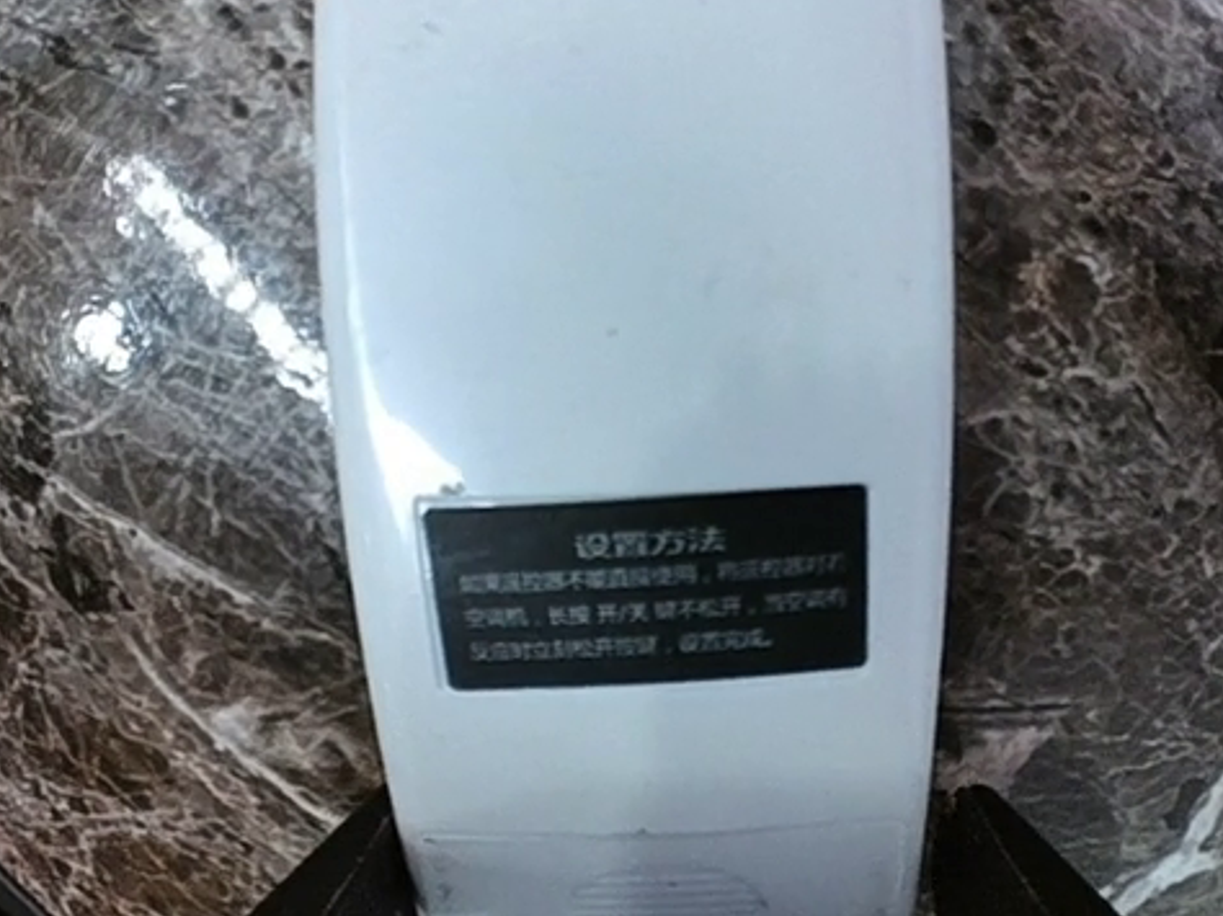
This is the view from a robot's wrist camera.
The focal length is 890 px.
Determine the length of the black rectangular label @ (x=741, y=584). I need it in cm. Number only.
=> 3.6
